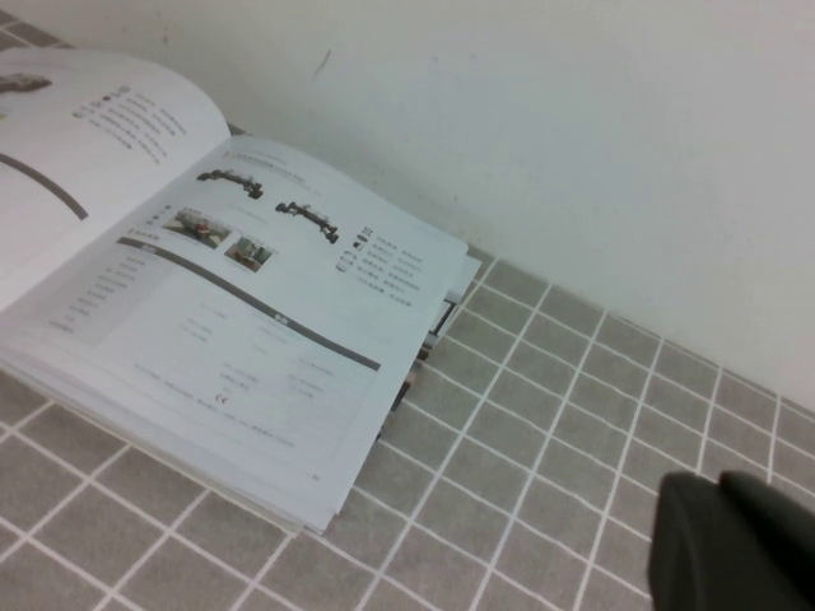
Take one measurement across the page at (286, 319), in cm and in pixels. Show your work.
Actual span ~ 19.5 cm
Edge pixels: (122, 234), (402, 380)
Apparent span = sqrt((402 - 122)**2 + (380 - 234)**2) = 316 px
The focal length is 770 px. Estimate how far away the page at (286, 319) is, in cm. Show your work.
Depth = focal length * actual span / apparent span = 770 * 19.5 / 316 = 47.5 cm
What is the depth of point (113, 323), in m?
0.426
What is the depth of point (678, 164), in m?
0.517
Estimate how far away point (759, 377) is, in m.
0.591
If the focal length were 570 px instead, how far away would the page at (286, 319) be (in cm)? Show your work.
Depth = focal length * actual span / apparent span = 570 * 19.5 / 316 = 35.2 cm
